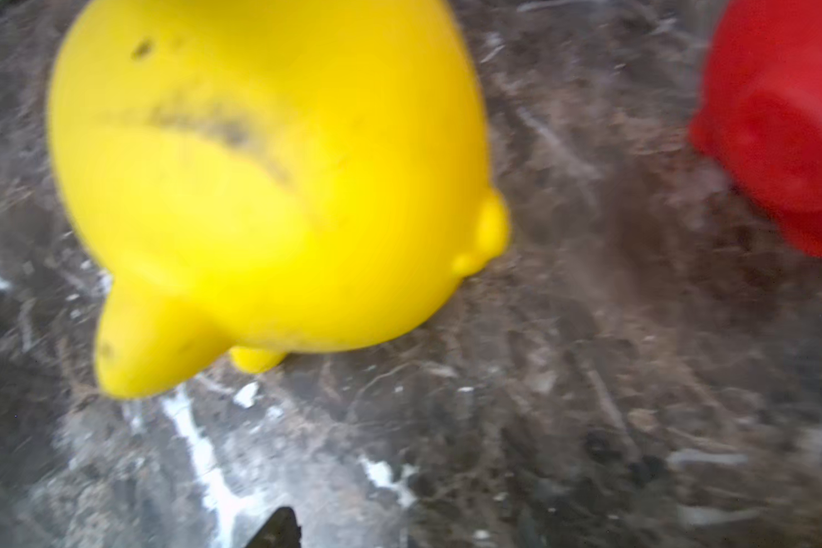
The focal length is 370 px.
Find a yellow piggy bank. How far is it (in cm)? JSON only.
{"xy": [281, 196], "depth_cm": 7.1}
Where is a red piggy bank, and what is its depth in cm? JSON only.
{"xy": [819, 120], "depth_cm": 8.8}
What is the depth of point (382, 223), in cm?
7.7
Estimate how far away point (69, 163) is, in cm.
8.0
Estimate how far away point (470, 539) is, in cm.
13.1
